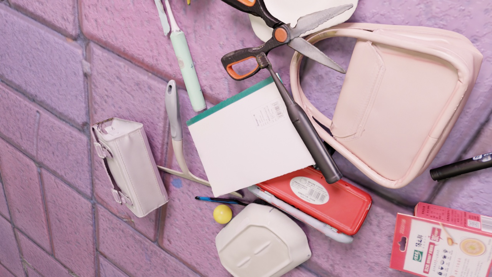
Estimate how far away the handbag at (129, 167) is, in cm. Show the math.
Opposite edges: (112, 118), (147, 215)
Real size across the view ≈ 23.2 cm
Size in pixels = √((147 − 112)² + (215 − 118)²) = 103 px
Focal length ≈ 350 px
Distance from the camera = focal length × real size ÷ size in pixels = 350 × 23.2 ÷ 103 = 78.8 cm
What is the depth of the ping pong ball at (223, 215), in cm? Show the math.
Opposite edges: (222, 204), (222, 224)
Real size across the view ≈ 4.2 cm
Size in pixels = 224 − 204 = 20 px
Distance from the camera = focal length × real size ÷ size in pixels = 350 × 4.2 ÷ 20 = 73.5 cm
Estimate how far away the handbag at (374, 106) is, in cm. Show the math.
Opposite edges: (289, 72), (479, 72)
Real size across the view ≈ 25.7 cm
Size in pixels = 479 − 289 = 190 px
Distance from the camera = focal length × real size ÷ size in pixels = 350 × 25.7 ÷ 190 = 47.3 cm
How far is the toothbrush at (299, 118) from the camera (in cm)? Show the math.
Opposite edges: (261, 53), (336, 182)
Real size across the view ≈ 21.3 cm
Size in pixels = √((336 − 261)² + (182 − 53)²) = 149 px
Distance from the camera = focal length × real size ÷ size in pixels = 350 × 21.3 ÷ 149 = 50.0 cm
